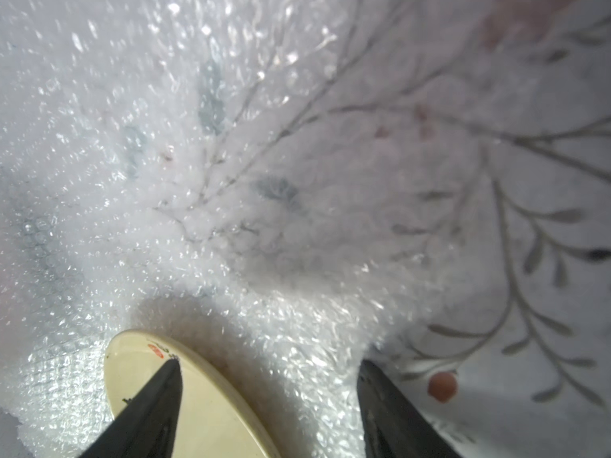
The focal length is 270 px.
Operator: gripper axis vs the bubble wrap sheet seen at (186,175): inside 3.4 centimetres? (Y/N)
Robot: N
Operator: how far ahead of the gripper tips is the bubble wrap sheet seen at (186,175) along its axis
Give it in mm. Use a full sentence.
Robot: Looking down the gripper's axis, the fingertips are behind the bubble wrap sheet seen at (186,175) by 57 millimetres.
